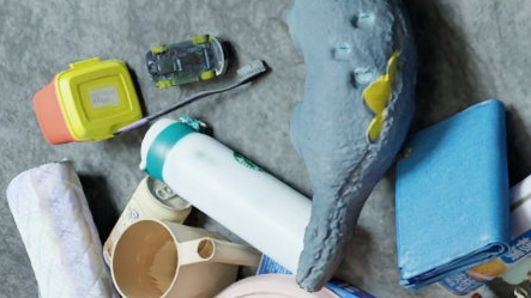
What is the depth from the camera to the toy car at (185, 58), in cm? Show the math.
Opposite edges: (147, 71), (225, 51)
True span across the view ≈ 7.8 cm
Span in pixels = √((225 − 147)² + (71 − 51)²) = 81 px
Focal length ≈ 1100 px
Distance from the camera = focal length × true span ÷ span in pixels = 1100 × 7.8 ÷ 81 = 105.9 cm
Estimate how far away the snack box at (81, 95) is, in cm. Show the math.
Opposite edges: (32, 101), (141, 101)
True span across the view ≈ 11.2 cm
Span in pixels = 141 − 32 = 109 px
Distance from the camera = focal length × true span ÷ span in pixels = 1100 × 11.2 ÷ 109 = 113.0 cm
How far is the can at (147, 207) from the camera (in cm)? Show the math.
Opposite edges: (161, 180), (111, 265)
True span across the view ≈ 10.2 cm
Span in pixels = √((161 − 111)² + (265 − 180)²) = 99 px
Distance from the camera = focal length × true span ÷ span in pixels = 1100 × 10.2 ÷ 99 = 113.3 cm
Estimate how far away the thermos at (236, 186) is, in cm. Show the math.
Opposite edges: (145, 134), (304, 237)
True span across the view ≈ 17.9 cm
Span in pixels = √((304 − 145)² + (237 − 134)²) = 189 px
Distance from the camera = focal length × true span ÷ span in pixels = 1100 × 17.9 ÷ 189 = 104.2 cm
